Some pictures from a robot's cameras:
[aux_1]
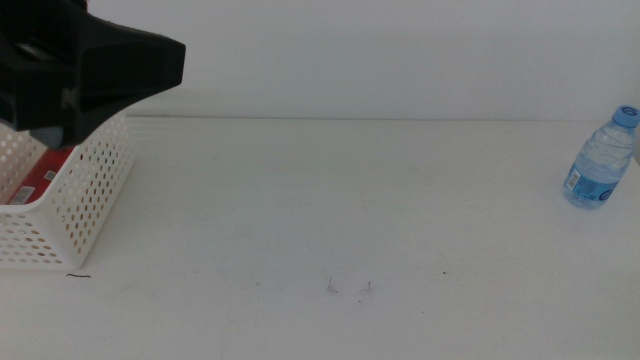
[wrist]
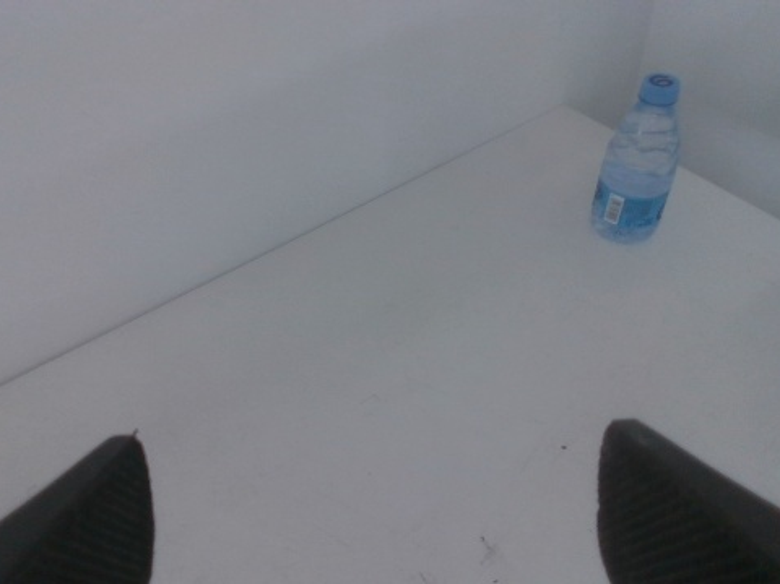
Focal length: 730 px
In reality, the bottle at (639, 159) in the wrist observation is 6 centimeters wide.
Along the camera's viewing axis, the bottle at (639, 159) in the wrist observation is 65 centimeters out.
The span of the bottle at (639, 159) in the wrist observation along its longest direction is 16 centimeters.
